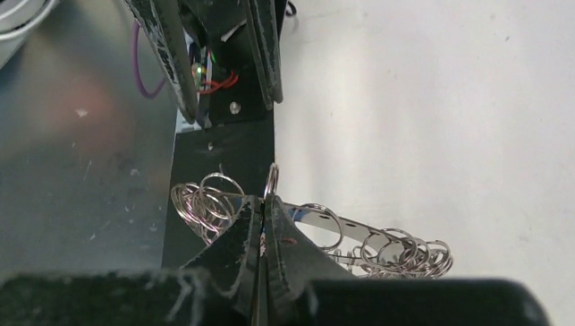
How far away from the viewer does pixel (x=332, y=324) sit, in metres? That's 0.031 metres.
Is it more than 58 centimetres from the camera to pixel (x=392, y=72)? no
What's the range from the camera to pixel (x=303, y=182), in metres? I'd say 0.418 metres.
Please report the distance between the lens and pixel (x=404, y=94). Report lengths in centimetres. Somewhere near 43.9 centimetres.
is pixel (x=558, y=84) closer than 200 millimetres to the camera no
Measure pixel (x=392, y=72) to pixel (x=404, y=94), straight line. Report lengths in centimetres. Around 3.4 centimetres, point to point.
